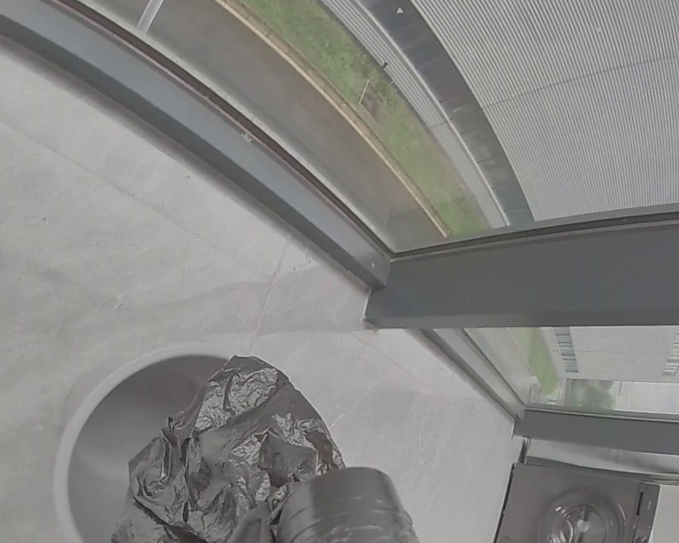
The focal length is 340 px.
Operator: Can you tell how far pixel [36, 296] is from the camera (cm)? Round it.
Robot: It's 33cm away.
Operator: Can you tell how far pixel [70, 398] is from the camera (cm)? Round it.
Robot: It's 34cm away.
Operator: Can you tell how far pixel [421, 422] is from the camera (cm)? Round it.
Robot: It's 91cm away.
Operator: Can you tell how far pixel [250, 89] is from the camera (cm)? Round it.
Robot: It's 50cm away.
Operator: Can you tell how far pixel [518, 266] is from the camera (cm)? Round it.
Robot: It's 55cm away.
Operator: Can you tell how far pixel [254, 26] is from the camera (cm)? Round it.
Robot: It's 40cm away.
